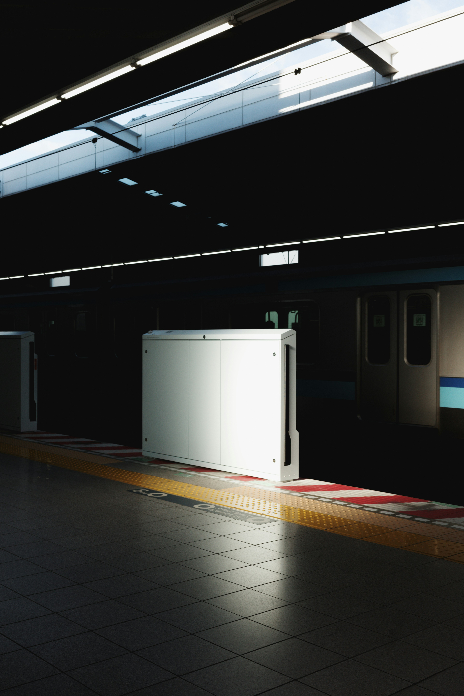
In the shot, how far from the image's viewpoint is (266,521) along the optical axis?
531 cm

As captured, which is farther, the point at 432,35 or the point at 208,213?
the point at 208,213

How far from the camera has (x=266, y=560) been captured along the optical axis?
14.3ft

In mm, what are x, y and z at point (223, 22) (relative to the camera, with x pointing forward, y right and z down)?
(4344, -56, -2249)

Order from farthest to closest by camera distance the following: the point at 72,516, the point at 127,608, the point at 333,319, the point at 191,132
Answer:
the point at 191,132 > the point at 333,319 > the point at 72,516 > the point at 127,608

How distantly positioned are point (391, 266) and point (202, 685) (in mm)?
6930

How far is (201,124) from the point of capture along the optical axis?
11.1m

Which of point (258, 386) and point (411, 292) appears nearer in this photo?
point (258, 386)

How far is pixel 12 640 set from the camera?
315cm

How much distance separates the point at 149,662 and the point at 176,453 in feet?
16.0

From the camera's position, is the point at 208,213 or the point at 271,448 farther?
the point at 208,213

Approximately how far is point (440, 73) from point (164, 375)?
502cm

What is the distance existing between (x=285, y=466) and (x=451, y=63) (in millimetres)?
5198

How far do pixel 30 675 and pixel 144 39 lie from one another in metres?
4.18

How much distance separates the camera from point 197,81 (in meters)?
6.52

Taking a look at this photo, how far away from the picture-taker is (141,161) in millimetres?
12289

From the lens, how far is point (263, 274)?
10.3 metres

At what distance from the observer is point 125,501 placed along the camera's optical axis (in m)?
5.99

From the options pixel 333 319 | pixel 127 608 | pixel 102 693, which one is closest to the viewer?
pixel 102 693

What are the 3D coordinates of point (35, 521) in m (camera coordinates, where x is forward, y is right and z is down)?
(5.29, -1.65, 1.46)

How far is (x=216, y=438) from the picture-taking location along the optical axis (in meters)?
7.30

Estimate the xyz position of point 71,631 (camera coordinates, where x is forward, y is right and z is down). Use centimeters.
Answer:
(325, -83, 147)

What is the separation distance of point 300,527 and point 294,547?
50 centimetres
